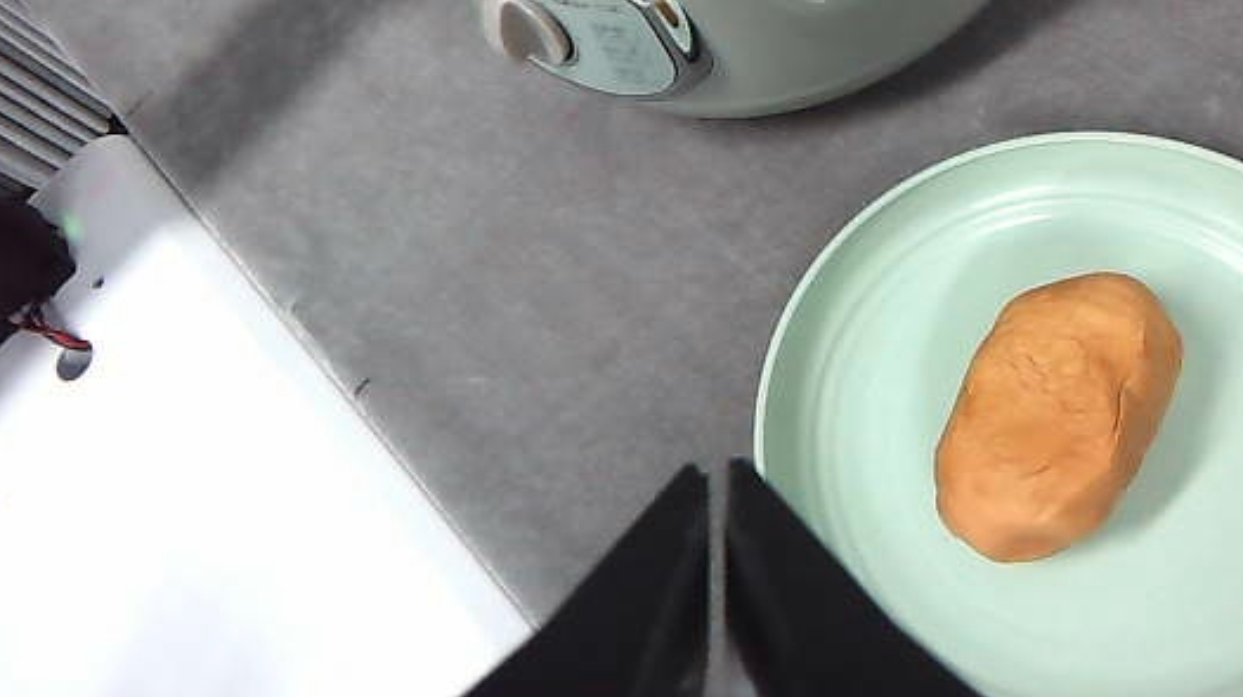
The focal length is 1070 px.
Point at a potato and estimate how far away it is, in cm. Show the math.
Pixel: (1066, 388)
Endpoints: (985, 553), (1124, 276)
Size in pixels = √((1124 − 985)² + (553 − 276)²) = 310 px
True size ≈ 9.0 cm
Depth = focal length × true size ÷ size in pixels = 1070 × 9.0 ÷ 310 = 31.1 cm
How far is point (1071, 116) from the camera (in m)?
0.392
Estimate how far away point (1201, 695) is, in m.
0.299
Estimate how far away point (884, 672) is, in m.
0.080
